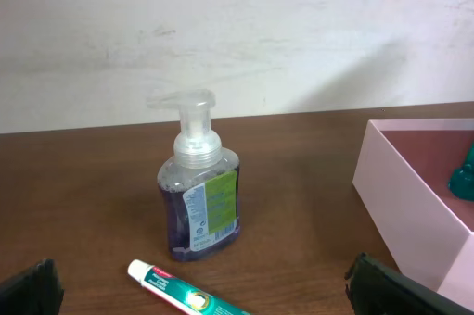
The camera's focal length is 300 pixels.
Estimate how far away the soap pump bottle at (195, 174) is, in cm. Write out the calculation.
Physical size ≈ 7.2 cm
Edges: (158, 179), (238, 169)
Size in the image = √((238 - 158)² + (179 - 169)²) = 81 px
Depth = focal length · physical size / size in the image = 300 · 7.2 / 81 = 26.7 cm
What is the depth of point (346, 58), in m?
0.570
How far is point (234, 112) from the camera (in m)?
0.616
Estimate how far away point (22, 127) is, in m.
0.604
